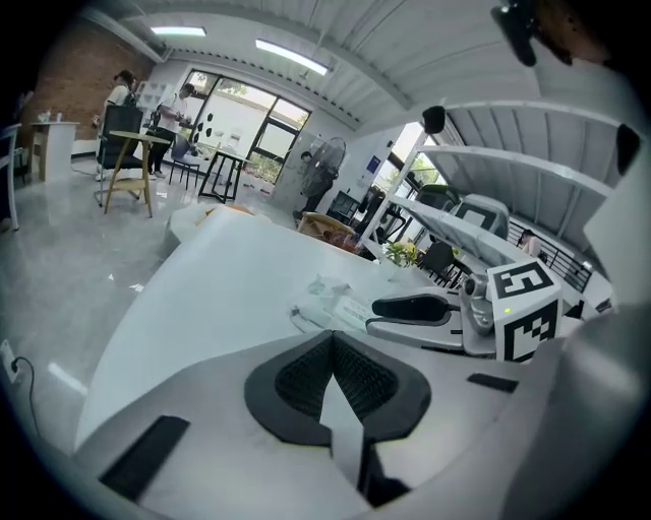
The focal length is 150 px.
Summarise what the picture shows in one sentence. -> A fisheye view from a gripper with dark jaws looks over a table towards a second device bearing black-and-white square markers, with people, furniture and a large fan in the room behind.
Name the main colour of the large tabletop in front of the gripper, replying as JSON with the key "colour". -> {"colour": "white"}
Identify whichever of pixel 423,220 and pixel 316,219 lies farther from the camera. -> pixel 423,220
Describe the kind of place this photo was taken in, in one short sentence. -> It is a bright indoor room with a shiny grey floor, large windows and a sloping ceiling.
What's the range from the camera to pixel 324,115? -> 9.7 feet
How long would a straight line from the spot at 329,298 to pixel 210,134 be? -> 16.0 feet
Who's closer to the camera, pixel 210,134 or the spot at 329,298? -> the spot at 329,298
